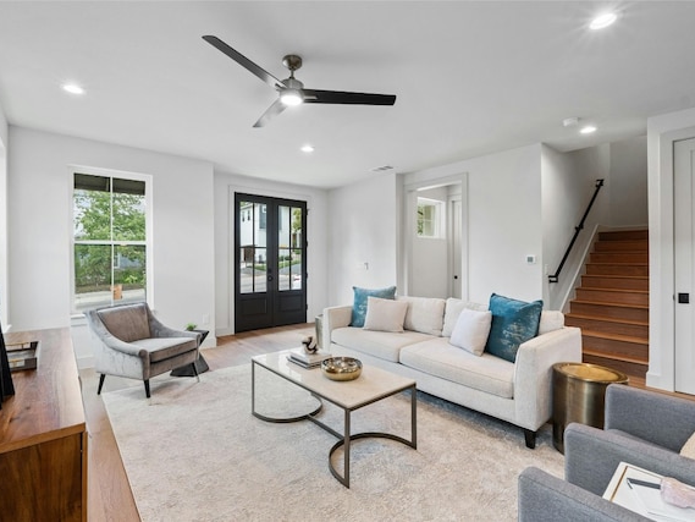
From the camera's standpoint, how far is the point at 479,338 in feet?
9.48

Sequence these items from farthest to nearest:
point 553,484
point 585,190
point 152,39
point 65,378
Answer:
1. point 585,190
2. point 152,39
3. point 65,378
4. point 553,484

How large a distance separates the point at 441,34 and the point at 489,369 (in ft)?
7.38

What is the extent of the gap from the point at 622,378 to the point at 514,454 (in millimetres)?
822

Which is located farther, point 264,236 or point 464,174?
point 264,236

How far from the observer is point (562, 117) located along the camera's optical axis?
3473 mm

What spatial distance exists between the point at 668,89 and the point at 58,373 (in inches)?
180

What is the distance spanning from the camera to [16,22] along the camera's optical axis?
77.1 inches

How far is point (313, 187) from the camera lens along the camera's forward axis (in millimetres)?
6725

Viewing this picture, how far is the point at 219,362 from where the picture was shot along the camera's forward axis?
4178 millimetres

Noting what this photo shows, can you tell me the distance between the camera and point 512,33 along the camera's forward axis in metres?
2.15

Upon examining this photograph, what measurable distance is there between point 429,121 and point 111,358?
3.72 meters

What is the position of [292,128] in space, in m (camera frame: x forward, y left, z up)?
(3.68, 0.59, 1.40)

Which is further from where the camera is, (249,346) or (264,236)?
(264,236)

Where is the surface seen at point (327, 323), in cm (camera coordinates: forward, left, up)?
(395, 23, -70)

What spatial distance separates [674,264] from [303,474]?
3.82 m

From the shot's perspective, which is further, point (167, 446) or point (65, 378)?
point (167, 446)

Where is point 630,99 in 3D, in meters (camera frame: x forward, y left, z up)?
(3.08, -2.42, 1.38)

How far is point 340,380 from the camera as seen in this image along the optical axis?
2322 millimetres

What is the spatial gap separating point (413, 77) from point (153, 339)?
3.42m

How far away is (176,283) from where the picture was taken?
4.58 m

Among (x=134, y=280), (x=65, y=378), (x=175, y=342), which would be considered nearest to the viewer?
(x=65, y=378)

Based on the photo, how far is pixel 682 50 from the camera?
2375 mm
